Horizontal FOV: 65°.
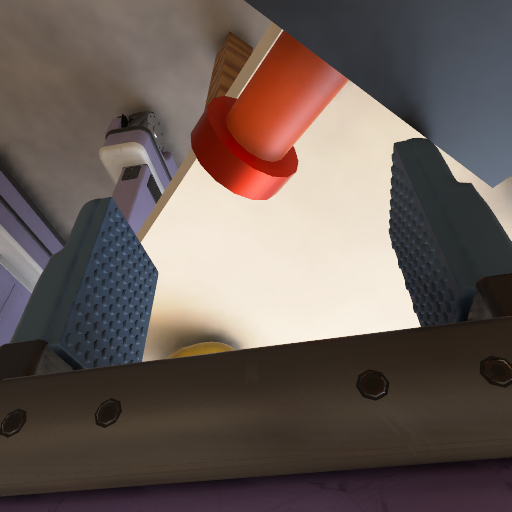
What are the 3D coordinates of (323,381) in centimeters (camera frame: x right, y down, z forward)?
(1.1, 2.0, 6.2)

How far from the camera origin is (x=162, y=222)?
290mm

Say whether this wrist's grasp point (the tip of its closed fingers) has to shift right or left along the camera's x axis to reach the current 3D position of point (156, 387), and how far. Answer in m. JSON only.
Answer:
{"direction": "left", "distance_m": 0.018}

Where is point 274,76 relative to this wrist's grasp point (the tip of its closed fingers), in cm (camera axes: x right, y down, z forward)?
(0.5, -4.7, 0.3)

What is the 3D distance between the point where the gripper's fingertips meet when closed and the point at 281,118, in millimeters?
38

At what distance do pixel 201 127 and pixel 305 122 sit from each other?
39 mm

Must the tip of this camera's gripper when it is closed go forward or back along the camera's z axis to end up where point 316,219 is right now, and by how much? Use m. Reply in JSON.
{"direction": "forward", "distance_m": 0.153}

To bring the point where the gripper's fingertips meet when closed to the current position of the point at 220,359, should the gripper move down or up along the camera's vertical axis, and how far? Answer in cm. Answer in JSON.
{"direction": "down", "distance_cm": 3.1}

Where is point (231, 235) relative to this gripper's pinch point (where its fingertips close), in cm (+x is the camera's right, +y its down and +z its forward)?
(-1.9, -0.2, 16.8)

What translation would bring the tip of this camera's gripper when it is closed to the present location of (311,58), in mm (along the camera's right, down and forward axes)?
(17, -49, -5)

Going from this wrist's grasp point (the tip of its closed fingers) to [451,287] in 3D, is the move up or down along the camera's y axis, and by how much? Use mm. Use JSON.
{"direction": "down", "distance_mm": 19}

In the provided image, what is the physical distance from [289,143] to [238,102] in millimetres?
24

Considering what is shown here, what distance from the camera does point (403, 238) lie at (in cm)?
11.6

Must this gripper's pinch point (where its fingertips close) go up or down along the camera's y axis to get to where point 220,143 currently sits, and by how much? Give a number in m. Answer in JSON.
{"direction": "up", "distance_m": 0.028}

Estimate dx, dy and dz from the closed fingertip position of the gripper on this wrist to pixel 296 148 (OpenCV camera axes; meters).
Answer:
(0.024, -0.052, 0.110)

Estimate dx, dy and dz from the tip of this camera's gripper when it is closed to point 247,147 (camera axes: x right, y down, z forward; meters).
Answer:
(-0.004, -0.028, 0.019)

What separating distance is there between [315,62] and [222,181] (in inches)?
2.07

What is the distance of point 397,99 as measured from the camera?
101 mm

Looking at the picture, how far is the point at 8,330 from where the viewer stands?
112.3 cm

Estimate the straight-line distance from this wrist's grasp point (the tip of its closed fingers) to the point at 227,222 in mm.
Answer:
159
